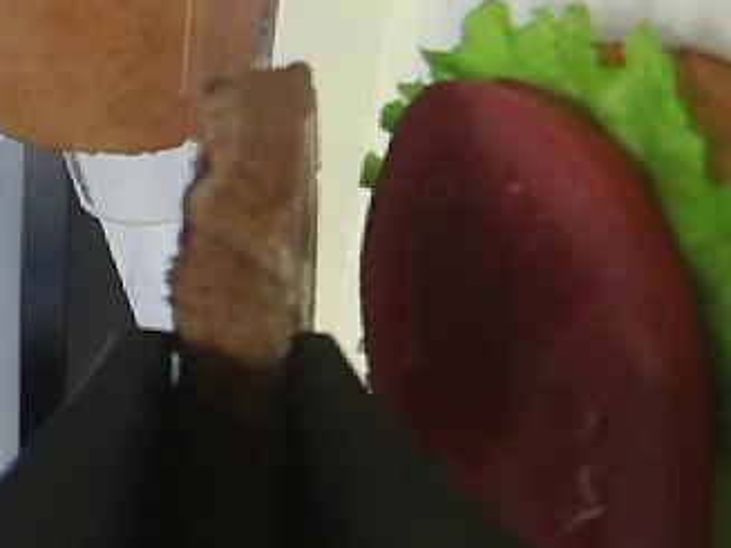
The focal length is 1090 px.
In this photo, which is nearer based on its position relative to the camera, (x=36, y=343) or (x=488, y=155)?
(x=488, y=155)

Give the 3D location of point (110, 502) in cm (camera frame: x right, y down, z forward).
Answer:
(-1.9, 1.7, 8.2)

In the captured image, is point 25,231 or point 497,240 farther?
point 25,231

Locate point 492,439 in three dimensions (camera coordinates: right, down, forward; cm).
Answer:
(1.8, 2.4, 16.5)

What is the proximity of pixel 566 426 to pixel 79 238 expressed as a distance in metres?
0.79

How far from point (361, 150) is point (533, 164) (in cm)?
13.0

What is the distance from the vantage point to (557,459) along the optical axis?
0.15m

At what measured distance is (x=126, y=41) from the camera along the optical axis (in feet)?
1.02

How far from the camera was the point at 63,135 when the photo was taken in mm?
319

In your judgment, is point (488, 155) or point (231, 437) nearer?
point (231, 437)

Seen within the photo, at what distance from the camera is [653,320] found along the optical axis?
5.18 inches

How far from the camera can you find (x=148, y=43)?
31.4 centimetres

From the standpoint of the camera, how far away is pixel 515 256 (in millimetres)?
153

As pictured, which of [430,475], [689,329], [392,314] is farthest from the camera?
[392,314]

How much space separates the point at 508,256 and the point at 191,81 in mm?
188

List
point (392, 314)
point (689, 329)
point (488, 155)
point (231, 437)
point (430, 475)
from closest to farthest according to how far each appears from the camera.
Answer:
point (430, 475)
point (231, 437)
point (689, 329)
point (488, 155)
point (392, 314)

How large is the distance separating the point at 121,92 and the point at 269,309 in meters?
0.22

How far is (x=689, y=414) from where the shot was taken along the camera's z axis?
13.0cm

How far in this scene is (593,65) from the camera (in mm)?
145

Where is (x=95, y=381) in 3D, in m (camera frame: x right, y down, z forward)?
(-0.025, 0.010, 0.102)

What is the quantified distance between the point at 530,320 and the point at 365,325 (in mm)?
55

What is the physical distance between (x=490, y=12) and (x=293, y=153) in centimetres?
5.8

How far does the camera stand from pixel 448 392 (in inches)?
6.94
